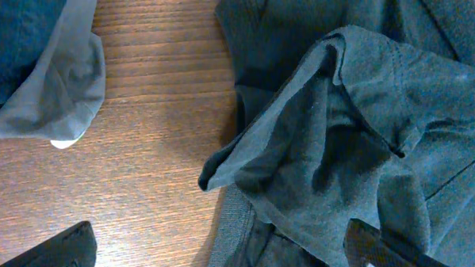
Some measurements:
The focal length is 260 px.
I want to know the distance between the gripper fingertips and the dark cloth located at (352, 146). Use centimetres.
Estimated at 10.9 centimetres.

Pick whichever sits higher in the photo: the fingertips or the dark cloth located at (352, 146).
In the photo, the dark cloth located at (352, 146) appears higher than the fingertips.

